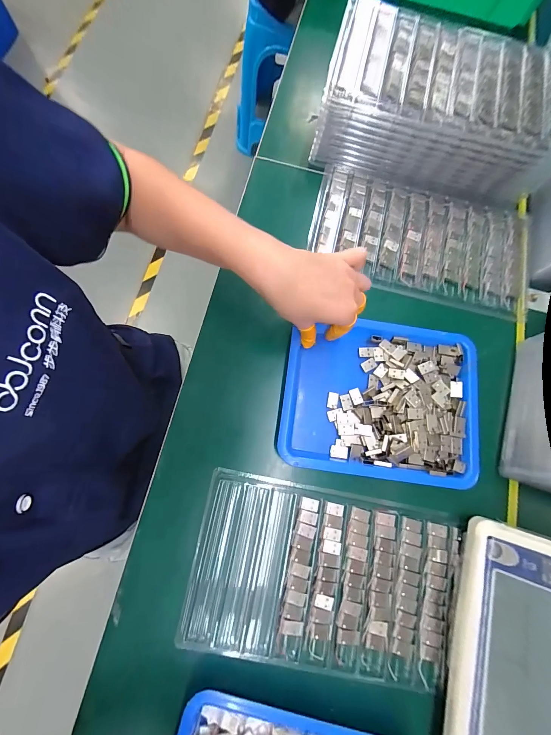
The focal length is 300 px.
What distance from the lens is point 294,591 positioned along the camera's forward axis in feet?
0.969

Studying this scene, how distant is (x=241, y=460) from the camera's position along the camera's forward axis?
0.381 meters

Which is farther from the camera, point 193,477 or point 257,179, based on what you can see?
point 257,179

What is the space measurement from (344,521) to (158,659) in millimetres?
231

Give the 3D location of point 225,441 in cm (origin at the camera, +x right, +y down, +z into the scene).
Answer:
(-6.4, 9.6, 38.3)

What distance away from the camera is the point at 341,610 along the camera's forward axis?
0.294 m

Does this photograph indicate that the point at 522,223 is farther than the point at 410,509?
Yes

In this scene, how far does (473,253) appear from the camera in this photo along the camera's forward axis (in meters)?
0.395

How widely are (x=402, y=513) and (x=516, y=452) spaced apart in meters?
0.148

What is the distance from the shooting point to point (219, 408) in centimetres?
38.0

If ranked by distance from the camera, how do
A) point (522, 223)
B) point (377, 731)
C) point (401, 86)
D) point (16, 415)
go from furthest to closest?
point (522, 223) > point (401, 86) > point (377, 731) > point (16, 415)

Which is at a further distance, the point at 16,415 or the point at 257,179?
the point at 257,179

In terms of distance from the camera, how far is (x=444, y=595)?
0.303 meters

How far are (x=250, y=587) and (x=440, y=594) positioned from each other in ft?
0.636

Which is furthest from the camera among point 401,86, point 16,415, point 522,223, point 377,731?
point 522,223

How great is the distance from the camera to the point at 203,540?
0.309m

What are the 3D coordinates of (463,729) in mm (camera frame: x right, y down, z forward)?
(163, 313, 256)

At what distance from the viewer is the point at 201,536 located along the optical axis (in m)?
0.310

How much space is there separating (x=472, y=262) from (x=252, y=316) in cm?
30.0

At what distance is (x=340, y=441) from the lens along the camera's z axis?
0.328 m

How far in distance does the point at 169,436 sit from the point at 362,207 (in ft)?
1.292

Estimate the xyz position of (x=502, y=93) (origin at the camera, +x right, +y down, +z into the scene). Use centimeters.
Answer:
(27.0, -32.6, 35.3)

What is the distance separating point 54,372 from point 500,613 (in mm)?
420
